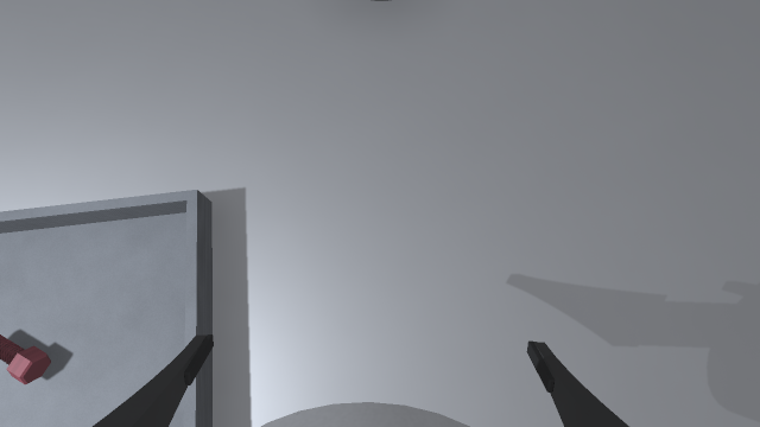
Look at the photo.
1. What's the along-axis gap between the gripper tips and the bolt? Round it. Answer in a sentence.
Along where the gripper points, the separation between its tips and the bolt is 8 cm.
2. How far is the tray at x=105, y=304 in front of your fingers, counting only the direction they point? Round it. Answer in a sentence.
Moving straight along its axis, the tool tip reaches the level of the tray after 11 cm.
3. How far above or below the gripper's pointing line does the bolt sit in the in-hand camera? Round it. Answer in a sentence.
The vertical component of the bolt's offset from the gripper axis, in the wrist image, is 6 cm down.
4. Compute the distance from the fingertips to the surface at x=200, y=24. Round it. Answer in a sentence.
Measured at the fingertips, my distance to the surface at x=200, y=24 is 28 cm.
